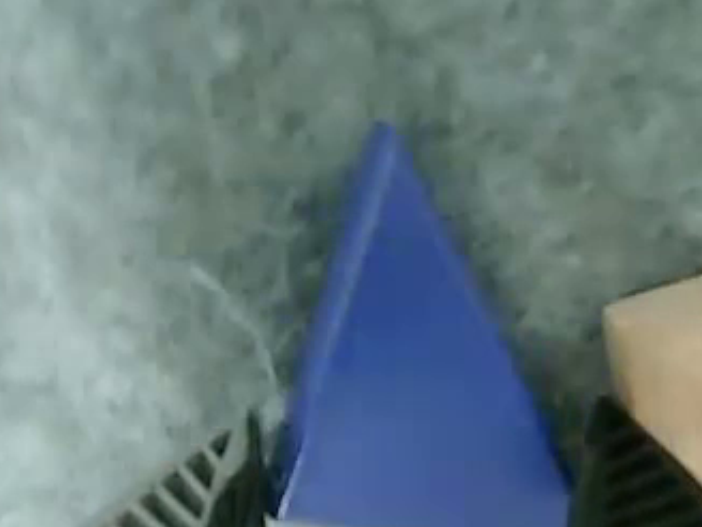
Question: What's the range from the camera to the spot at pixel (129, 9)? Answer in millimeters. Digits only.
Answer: 100

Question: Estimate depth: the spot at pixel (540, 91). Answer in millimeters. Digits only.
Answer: 104

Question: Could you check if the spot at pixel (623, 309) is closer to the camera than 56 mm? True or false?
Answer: False.

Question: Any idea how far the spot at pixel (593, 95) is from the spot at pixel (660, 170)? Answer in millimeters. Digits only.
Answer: 12

